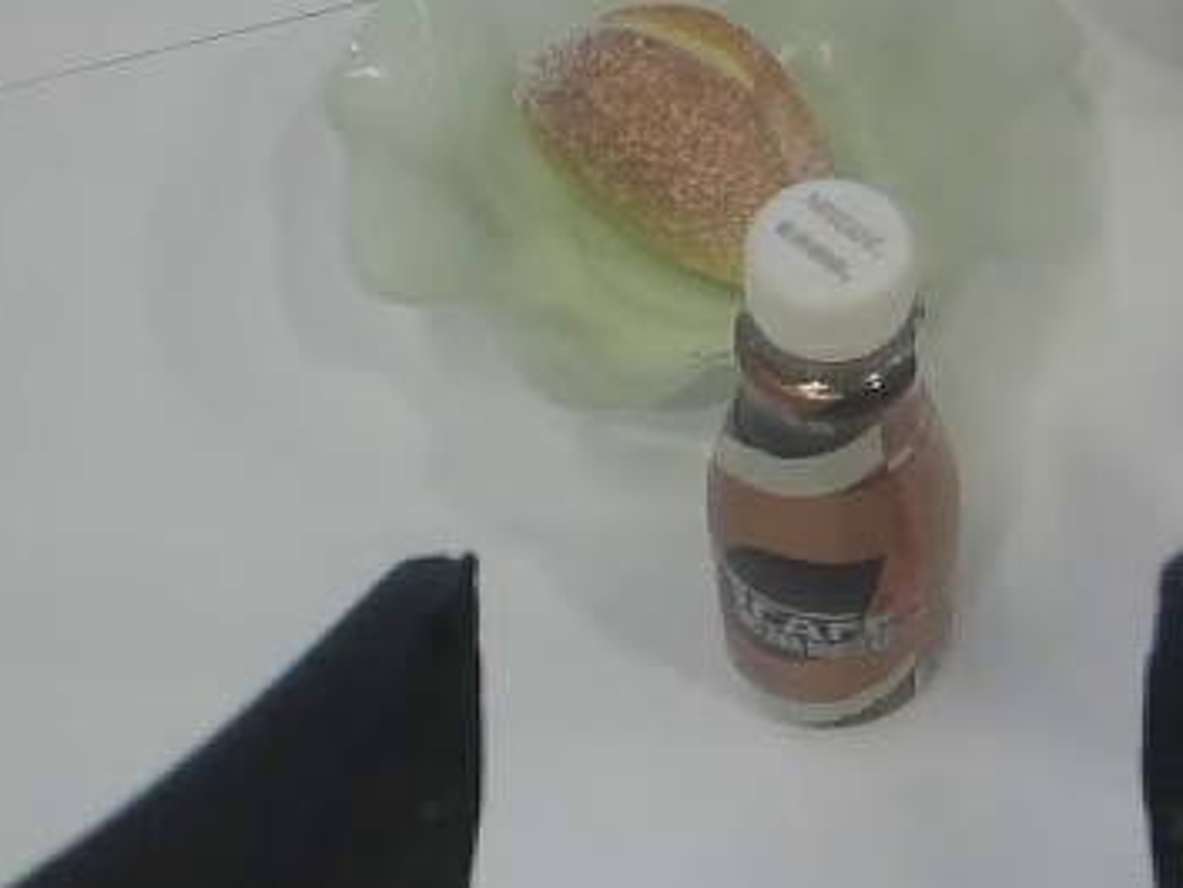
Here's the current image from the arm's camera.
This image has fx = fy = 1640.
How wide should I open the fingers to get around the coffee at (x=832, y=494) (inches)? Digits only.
2.0
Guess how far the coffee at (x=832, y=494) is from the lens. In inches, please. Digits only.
13.0
